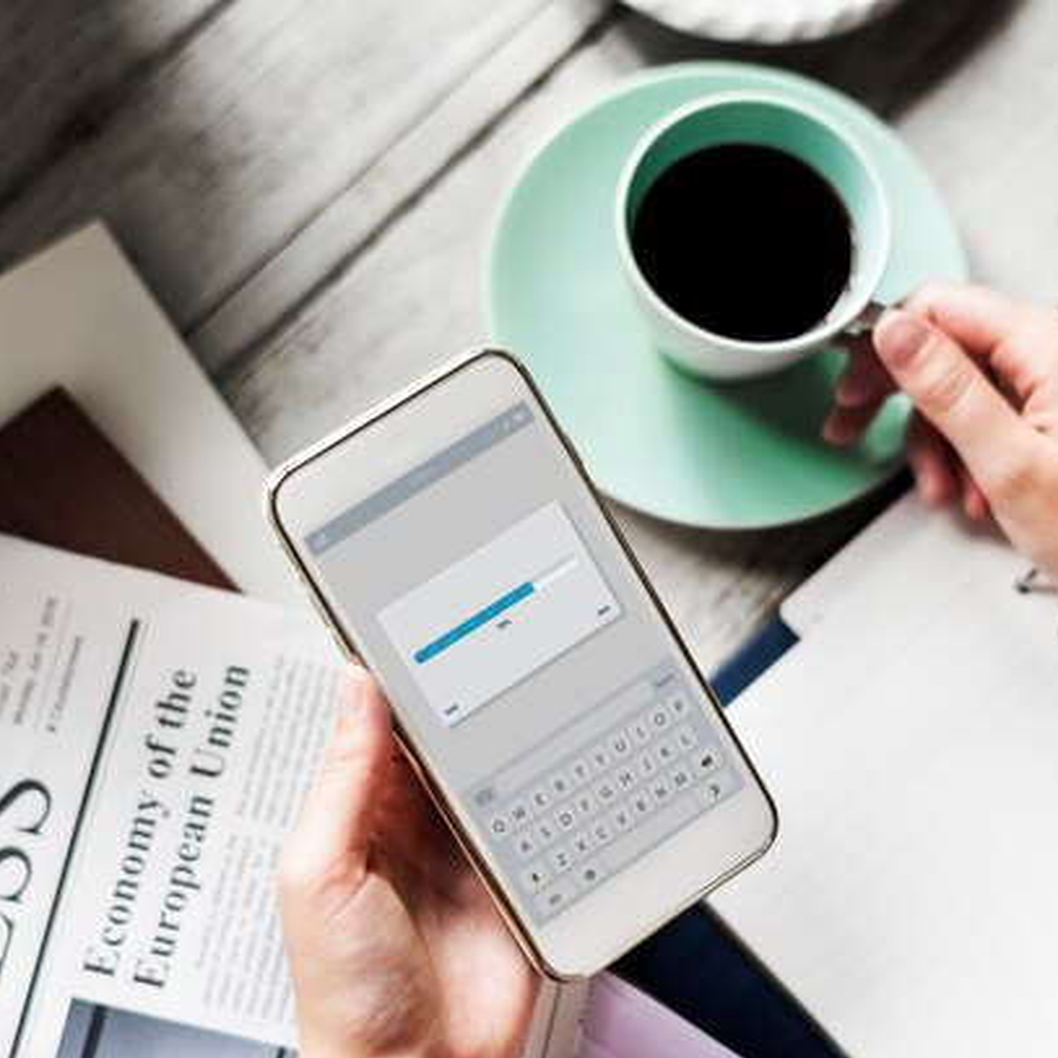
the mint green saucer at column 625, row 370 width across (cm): 13.3
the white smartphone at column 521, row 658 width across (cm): 7.5
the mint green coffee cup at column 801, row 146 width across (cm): 7.7
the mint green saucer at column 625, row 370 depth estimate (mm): 681
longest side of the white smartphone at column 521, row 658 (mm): 153
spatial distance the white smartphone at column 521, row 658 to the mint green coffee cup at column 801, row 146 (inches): 6.4
